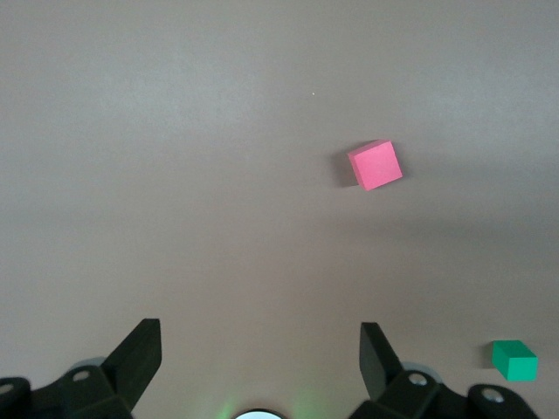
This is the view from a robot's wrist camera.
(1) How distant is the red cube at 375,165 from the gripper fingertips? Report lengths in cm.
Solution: about 40.5 cm
